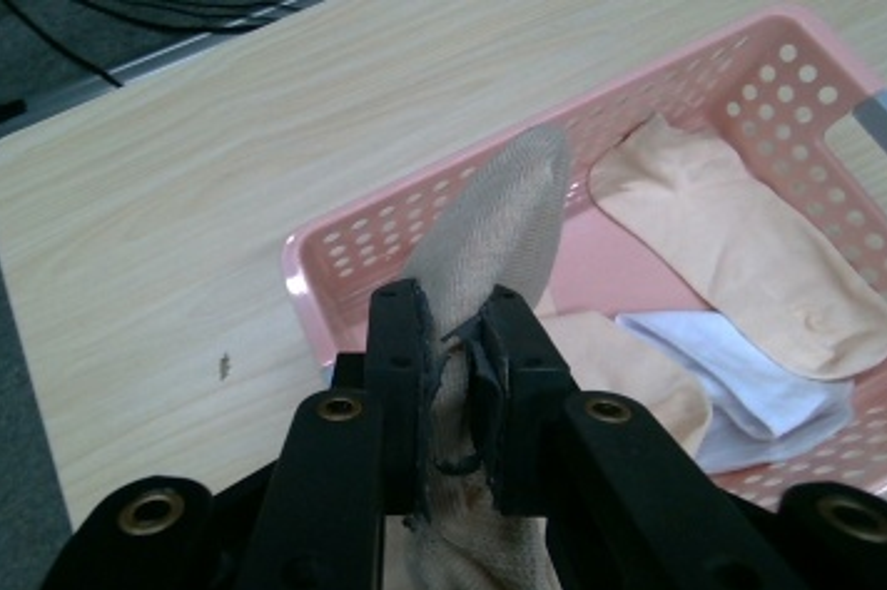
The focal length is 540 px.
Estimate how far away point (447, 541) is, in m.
0.092
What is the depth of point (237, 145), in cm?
36.2
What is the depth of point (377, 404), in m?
0.074
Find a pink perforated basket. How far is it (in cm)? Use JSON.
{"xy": [763, 83], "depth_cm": 30.3}
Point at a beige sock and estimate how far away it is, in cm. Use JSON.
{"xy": [673, 182], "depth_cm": 33.0}
